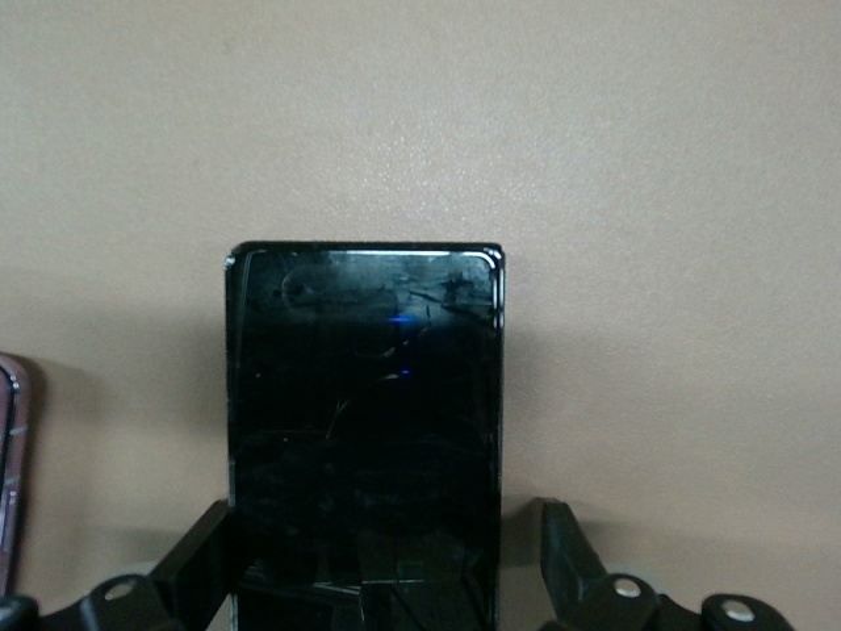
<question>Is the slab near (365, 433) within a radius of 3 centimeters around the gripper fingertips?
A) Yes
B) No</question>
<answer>B)</answer>
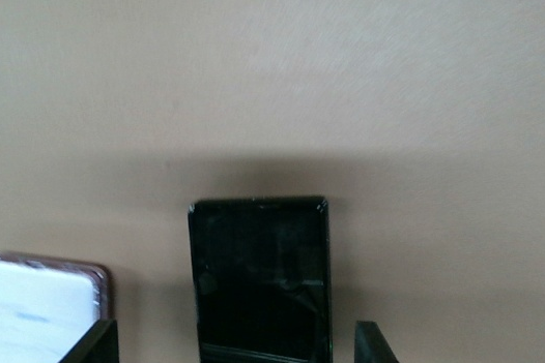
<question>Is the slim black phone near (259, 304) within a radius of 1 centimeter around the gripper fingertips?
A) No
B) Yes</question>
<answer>A)</answer>
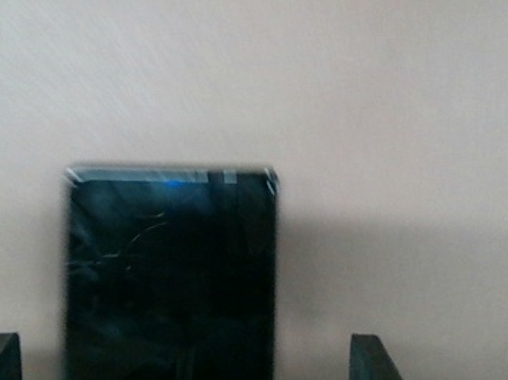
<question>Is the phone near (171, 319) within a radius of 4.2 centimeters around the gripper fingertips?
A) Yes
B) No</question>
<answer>A)</answer>
